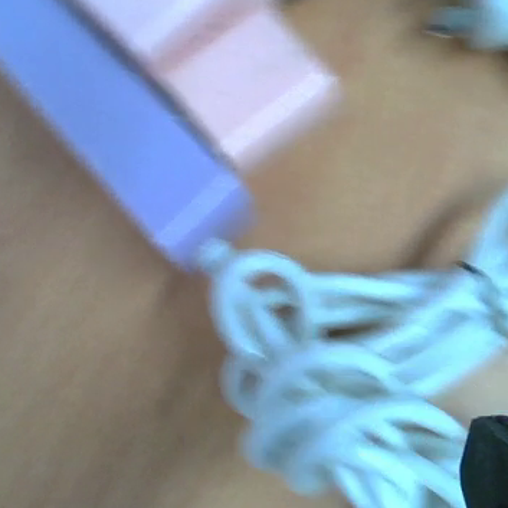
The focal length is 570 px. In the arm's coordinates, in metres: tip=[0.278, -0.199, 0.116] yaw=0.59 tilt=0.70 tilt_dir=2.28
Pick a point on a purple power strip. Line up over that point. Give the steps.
Purple power strip: at (112, 118)
Where the gripper would land: (243, 420)
Offset right in the image ~ -0.040 m
Offset up in the image ~ 0.089 m
Image right, in the arm's axes = (cos(yaw), sin(yaw)) = (cos(0.59), sin(0.59)) = (0.831, 0.556)
Image up, in the arm's axes = (-sin(yaw), cos(yaw)) = (-0.556, 0.831)
Move = offset right * image right + offset up * image up = -0.040 * (0.831, 0.556) + 0.089 * (-0.556, 0.831) = (-0.083, 0.052) m
Goal = tip + move = (0.278, -0.199) + (-0.083, 0.052) = (0.195, -0.147) m
Length of the move = sqrt((-0.083)**2 + 0.052**2) = 0.098 m
Lined up before the move (within 0.02 m)? 0.098 >= 0.02, so no
